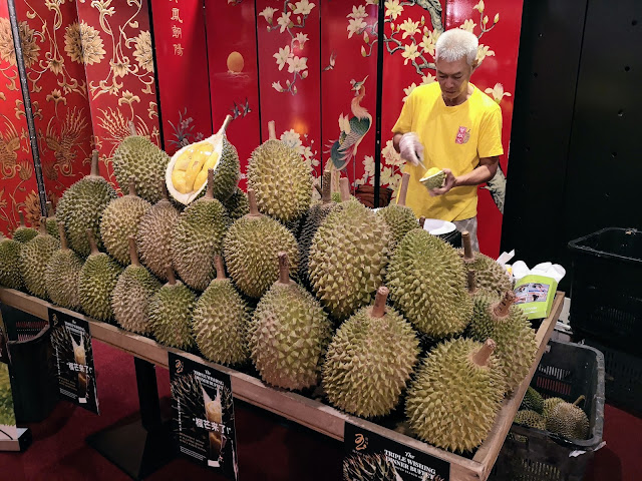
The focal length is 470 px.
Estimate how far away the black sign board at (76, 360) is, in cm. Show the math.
Opposite edges: (49, 308), (97, 414)
Actual size ≈ 37.4 cm
Size in pixels = √((97 − 49)² + (414 − 308)²) = 116 px
Depth = focal length × actual size ÷ size in pixels = 470 × 37.4 ÷ 116 = 151.5 cm
